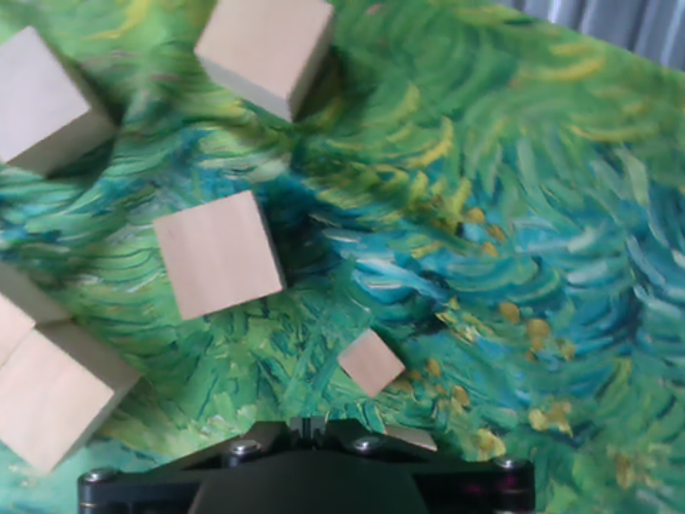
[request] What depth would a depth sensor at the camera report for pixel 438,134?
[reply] 42.7 cm
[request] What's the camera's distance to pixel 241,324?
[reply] 41.7 cm
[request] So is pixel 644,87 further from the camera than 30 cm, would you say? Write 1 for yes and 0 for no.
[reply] 1
